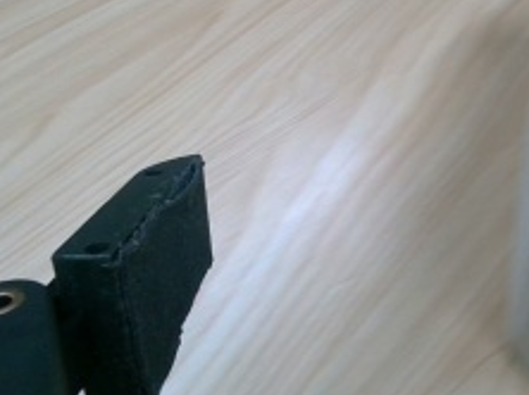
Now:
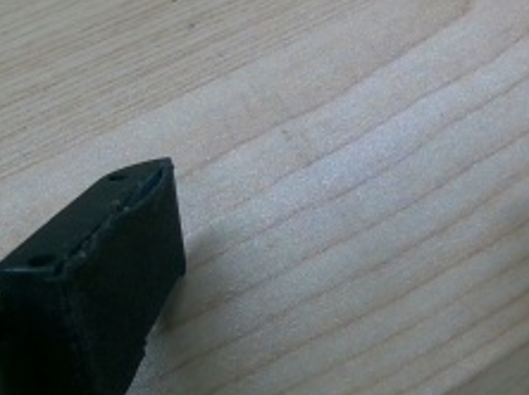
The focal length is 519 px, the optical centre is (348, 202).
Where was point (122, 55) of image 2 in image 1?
out of view
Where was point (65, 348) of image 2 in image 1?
on the gripper
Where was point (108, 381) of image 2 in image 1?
on the gripper
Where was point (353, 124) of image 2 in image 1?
out of view
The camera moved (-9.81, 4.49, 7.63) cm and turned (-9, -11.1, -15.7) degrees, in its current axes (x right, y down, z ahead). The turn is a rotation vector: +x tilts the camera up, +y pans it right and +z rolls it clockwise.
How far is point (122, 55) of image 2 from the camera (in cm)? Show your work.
In image 1: out of view, so can't triangulate
Estimated depth ≈ 12.8 cm
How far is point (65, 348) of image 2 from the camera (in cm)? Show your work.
In image 1: it moves with the camera, so can't triangulate
Estimated depth ≈ 6.4 cm
